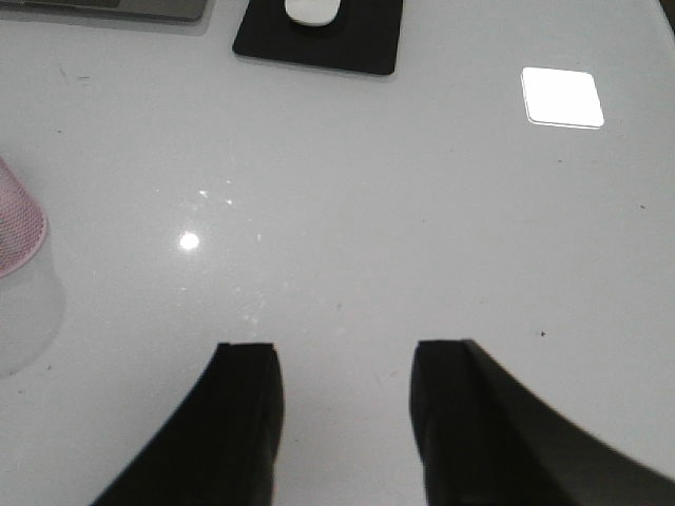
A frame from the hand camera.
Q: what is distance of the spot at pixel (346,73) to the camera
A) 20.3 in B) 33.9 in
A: A
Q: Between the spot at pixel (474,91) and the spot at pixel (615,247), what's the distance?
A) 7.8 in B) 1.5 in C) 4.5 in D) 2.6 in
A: A
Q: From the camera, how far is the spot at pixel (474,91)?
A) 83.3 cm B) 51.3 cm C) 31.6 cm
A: B
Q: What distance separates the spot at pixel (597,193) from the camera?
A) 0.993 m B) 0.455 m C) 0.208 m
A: B
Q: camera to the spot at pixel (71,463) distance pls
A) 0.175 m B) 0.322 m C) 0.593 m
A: B
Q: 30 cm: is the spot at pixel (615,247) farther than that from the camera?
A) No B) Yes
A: B
